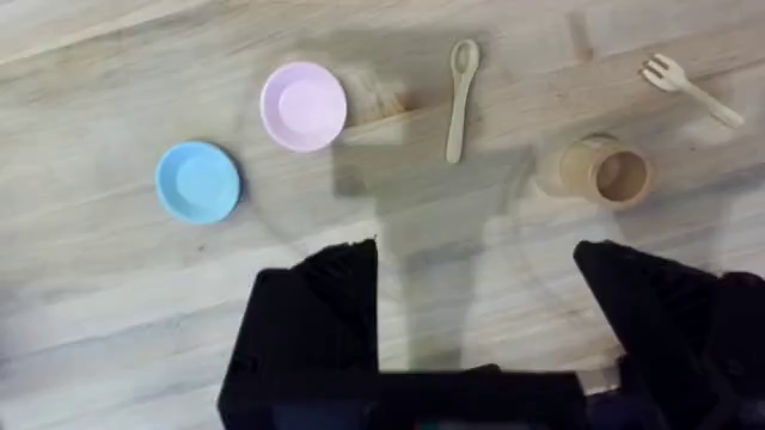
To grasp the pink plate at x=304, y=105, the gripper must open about 7.7 cm.
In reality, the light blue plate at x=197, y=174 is 7.9 cm wide.
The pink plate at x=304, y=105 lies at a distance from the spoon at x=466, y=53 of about 15.6 cm.
